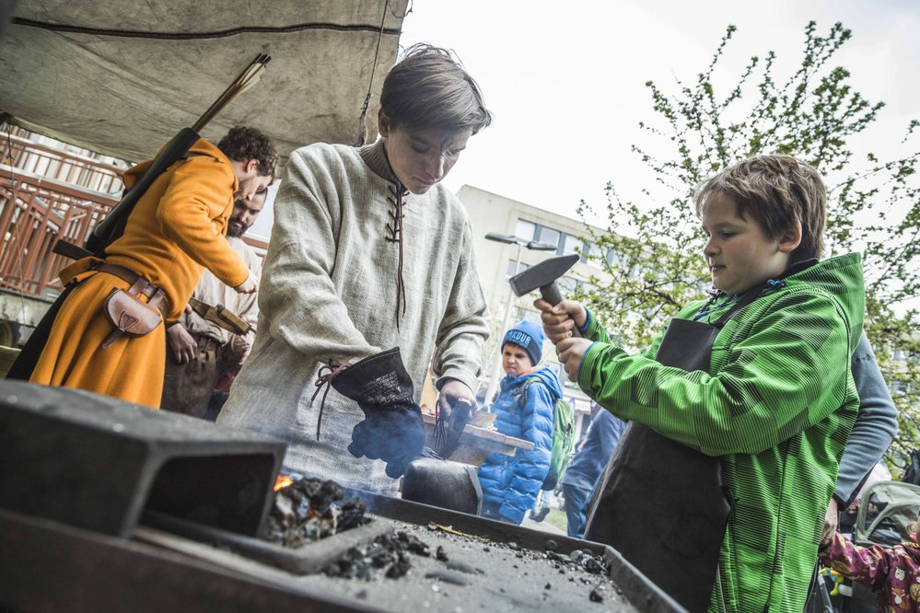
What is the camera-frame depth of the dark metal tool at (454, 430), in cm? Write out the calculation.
Edge pixels: (455, 399), (447, 459)
Physical size across the view: about 23.4 cm
Size in the image = sqrt((455 - 447)^2 + (459 - 399)^2) = 61 px
Focal length: about 530 px
Distance = focal length * physical size / size in the image = 530 * 23.4 / 61 = 203.3 cm
